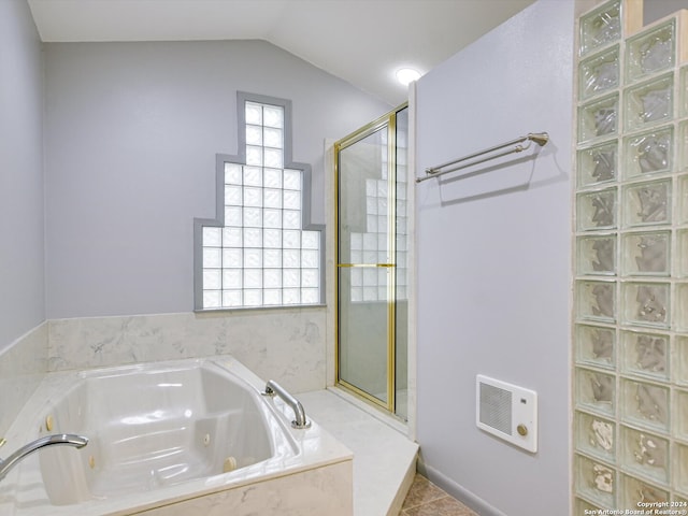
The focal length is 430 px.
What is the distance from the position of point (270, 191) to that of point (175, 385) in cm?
142

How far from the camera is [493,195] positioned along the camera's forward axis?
1.74 m

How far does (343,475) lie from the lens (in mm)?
1373

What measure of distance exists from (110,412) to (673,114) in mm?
2790

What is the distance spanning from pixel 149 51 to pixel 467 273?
2400 millimetres

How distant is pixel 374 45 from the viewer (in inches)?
106

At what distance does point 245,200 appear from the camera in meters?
3.00

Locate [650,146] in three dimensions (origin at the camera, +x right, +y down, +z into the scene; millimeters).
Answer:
(901, -327, 1261)

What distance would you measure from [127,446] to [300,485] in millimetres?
1395

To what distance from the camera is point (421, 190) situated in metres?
2.17

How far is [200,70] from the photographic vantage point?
9.39 ft

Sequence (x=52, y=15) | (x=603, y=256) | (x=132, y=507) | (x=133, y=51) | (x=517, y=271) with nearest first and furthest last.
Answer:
(x=132, y=507) → (x=603, y=256) → (x=517, y=271) → (x=52, y=15) → (x=133, y=51)

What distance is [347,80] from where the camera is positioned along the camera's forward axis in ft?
10.7

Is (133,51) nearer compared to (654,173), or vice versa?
(654,173)

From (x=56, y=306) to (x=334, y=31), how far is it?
236 centimetres

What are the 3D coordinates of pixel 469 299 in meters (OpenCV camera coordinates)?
(0.54, 0.18, 1.86)

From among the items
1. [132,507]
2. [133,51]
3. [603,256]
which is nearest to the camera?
[132,507]

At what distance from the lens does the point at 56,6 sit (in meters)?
2.18

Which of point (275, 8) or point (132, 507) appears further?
point (275, 8)

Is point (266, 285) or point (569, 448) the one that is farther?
point (266, 285)

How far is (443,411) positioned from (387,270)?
917mm

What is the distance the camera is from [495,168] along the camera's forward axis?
1734 mm

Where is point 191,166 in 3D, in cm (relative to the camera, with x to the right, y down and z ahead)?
(-100, -60, 282)
